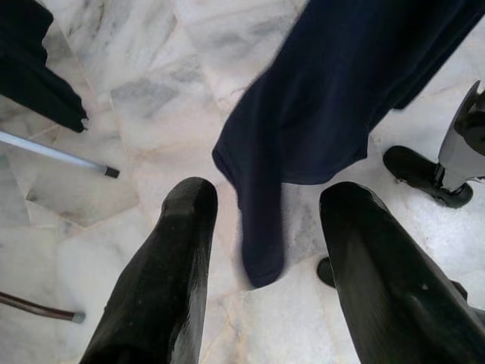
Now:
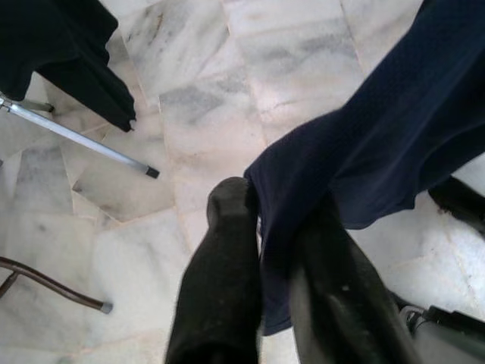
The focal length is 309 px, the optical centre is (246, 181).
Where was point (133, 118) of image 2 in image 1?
[85, 117]
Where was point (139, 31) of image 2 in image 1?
[79, 24]
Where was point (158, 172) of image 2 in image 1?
[117, 171]
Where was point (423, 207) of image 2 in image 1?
[381, 178]
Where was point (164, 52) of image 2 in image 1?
[110, 45]
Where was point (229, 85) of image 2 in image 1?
[183, 75]
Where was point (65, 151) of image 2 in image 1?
[13, 159]
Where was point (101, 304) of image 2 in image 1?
[72, 314]
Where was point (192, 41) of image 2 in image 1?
[138, 31]
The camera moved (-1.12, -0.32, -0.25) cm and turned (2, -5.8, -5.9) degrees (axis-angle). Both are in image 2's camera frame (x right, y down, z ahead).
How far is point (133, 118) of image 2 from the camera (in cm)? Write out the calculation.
Match in image 1: (85, 117)
Lens distortion: small
Without the rotation = (85, 117) rotated by (-2, 5.8, 5.9) degrees = (130, 117)
Shift in x = 130 - 133 = -3 px, too small to triangulate
Estimated depth: about 80.6 cm
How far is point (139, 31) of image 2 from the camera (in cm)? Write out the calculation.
Match in image 1: (79, 24)
Lens distortion: small
Without the rotation = (79, 24) rotated by (-2, 5.8, 5.9) degrees = (135, 30)
Shift in x = 135 - 139 = -4 px, too small to triangulate
Estimated depth: about 95.8 cm
